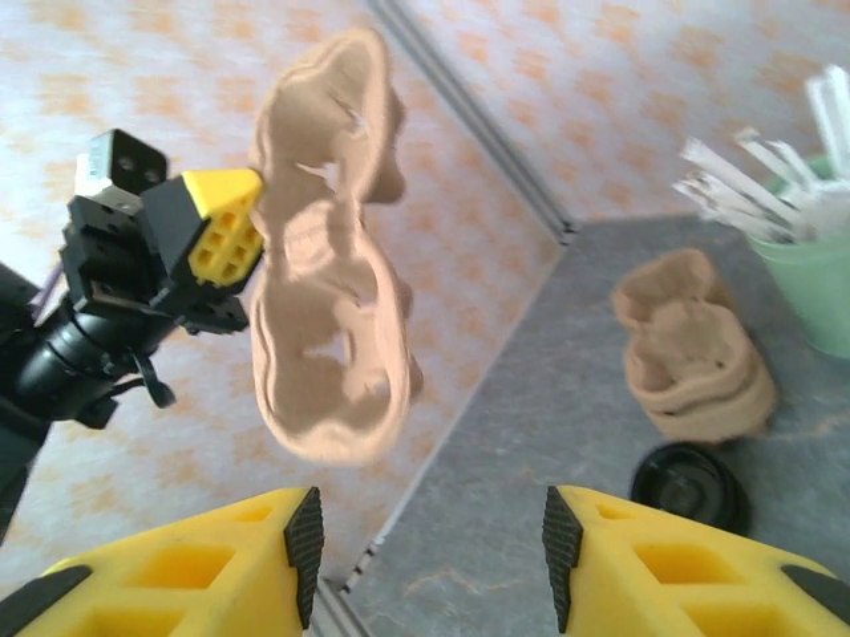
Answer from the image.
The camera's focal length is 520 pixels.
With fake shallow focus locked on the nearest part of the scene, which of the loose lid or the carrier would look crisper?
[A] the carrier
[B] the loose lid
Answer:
A
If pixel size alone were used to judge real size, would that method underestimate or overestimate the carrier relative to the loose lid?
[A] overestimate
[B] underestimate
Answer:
A
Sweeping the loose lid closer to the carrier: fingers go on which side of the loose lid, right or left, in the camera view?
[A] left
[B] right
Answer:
B
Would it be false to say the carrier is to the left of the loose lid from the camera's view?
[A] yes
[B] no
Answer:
B
